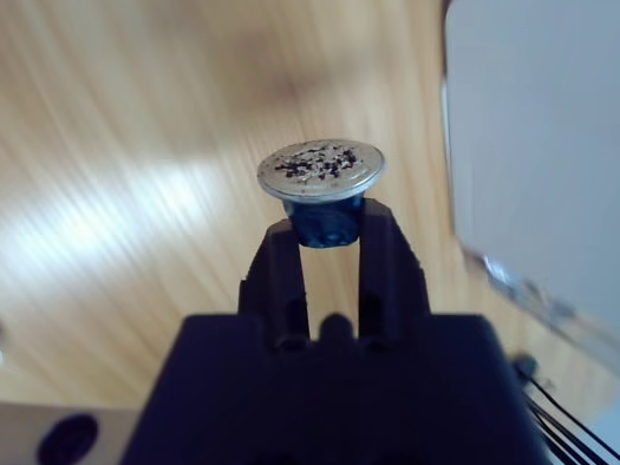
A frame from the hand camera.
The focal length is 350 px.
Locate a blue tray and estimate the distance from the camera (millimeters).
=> no blue tray visible
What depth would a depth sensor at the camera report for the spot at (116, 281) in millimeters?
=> 186 mm
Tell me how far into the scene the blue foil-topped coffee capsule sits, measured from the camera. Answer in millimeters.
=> 96 mm
